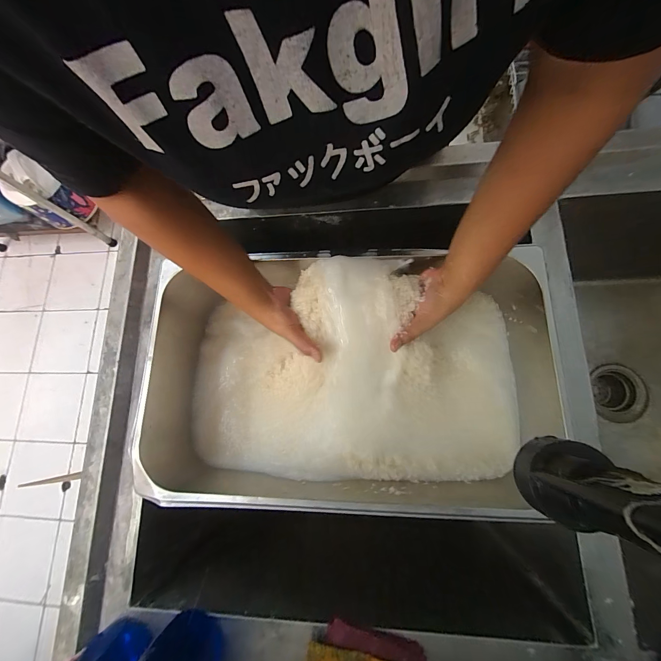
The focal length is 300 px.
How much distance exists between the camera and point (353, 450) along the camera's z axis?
41.0cm

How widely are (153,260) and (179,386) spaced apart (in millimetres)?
191

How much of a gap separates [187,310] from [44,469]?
1302mm

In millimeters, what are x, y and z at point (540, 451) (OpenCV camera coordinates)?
(135, 78, 192)

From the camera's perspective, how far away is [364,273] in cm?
39.0

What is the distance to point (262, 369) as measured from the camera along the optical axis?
18.87 inches

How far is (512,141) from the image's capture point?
274 millimetres

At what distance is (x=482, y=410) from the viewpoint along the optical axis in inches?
16.66

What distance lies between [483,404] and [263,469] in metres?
0.332

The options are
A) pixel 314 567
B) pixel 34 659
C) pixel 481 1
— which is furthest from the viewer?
pixel 34 659

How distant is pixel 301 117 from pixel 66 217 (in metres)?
1.489

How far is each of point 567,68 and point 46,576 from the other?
188.5cm

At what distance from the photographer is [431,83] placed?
167mm

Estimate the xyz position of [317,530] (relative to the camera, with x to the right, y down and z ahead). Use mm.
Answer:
(-23, 367, 544)

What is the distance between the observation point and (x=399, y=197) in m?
0.422

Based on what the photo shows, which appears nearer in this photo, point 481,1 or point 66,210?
point 481,1

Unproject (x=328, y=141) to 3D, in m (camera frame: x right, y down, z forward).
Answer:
(-0.001, -0.122, 0.194)

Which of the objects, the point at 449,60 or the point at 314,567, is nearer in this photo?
the point at 449,60

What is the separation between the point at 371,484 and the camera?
0.383 metres

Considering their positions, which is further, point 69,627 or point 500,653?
point 69,627

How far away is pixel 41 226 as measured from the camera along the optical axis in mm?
1330

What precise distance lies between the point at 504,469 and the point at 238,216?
0.518 m

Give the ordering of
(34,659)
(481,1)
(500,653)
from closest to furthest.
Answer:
(481,1), (500,653), (34,659)
